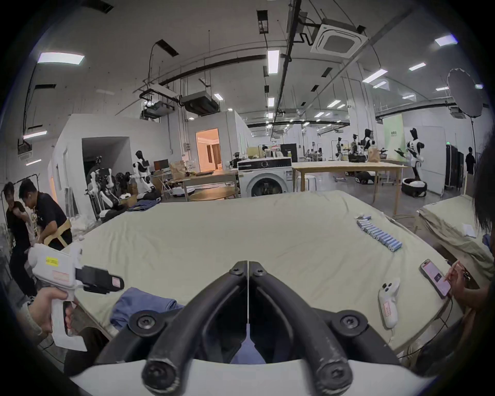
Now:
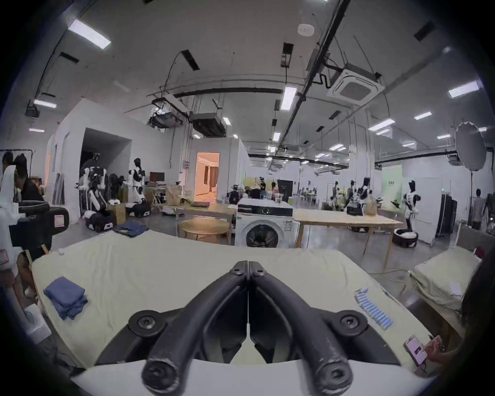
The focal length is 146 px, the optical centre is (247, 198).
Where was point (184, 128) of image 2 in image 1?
[177, 113]
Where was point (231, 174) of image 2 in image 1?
[233, 146]
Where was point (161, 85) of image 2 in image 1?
[144, 78]
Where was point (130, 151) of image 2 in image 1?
[130, 147]
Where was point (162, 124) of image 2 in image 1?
[154, 114]
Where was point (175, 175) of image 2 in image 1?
[178, 158]
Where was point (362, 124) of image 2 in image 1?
[355, 78]
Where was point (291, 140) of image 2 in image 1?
[288, 103]
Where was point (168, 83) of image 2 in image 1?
[151, 74]
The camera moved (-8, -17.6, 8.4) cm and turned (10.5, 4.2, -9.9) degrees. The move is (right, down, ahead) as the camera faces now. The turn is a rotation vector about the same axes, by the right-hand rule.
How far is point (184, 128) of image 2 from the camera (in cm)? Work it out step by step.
In image 1: (177, 113)
Lens distortion: too large to triangulate
Depth ≈ 562.1 cm
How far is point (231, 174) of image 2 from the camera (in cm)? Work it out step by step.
In image 1: (233, 146)
Lens distortion: small
With the camera's turn undone = (233, 146) rotated by (-10.5, -4.2, 9.9) degrees = (230, 172)
Disparity in y = 172 − 174 = -2 px, too small to triangulate
Depth ≈ 645.3 cm
